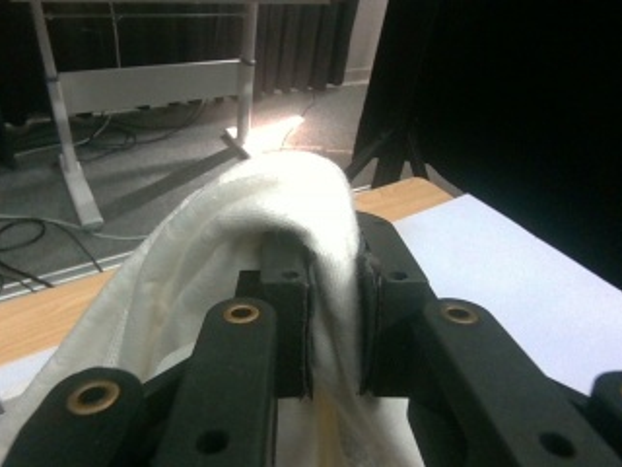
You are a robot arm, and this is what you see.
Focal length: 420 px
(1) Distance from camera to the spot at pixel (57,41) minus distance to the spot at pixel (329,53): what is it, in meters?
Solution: About -1.02 m.
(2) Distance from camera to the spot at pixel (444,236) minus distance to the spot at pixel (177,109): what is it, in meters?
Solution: About -1.53 m.
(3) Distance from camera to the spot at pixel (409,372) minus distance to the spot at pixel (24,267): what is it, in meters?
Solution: About -1.14 m.
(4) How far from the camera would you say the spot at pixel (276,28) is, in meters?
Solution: About 2.17 m.
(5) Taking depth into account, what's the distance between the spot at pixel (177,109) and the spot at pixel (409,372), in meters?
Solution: About 2.27 m.
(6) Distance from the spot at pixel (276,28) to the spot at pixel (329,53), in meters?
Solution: About 0.42 m.
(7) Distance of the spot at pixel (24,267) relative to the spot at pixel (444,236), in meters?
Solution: About 1.22 m.
